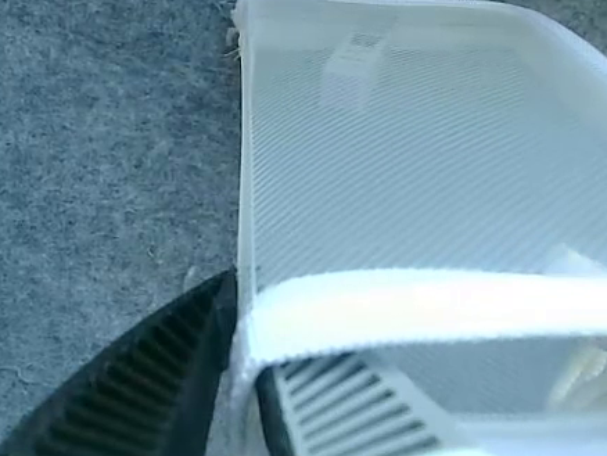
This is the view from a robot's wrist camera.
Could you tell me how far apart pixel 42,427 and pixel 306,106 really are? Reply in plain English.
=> A straight line from pixel 42,427 to pixel 306,106 would be 16.9 cm long.
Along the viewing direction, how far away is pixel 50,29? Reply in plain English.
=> Looking through the camera, pixel 50,29 is about 27.0 cm away.
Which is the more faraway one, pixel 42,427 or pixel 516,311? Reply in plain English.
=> Of pixel 42,427 and pixel 516,311, the more distant from the viewpoint is pixel 516,311.
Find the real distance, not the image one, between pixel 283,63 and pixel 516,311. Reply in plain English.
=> Pixel 283,63 and pixel 516,311 are 17.2 cm apart.
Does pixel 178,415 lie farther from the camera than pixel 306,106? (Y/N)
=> N.
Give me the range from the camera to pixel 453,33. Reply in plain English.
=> In camera coordinates, pixel 453,33 has a depth of 26.7 cm.
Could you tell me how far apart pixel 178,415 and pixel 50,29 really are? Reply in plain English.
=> The distance from pixel 178,415 to pixel 50,29 is 23.0 cm.
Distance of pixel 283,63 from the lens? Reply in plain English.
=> Looking through the camera, pixel 283,63 is about 25.5 cm away.
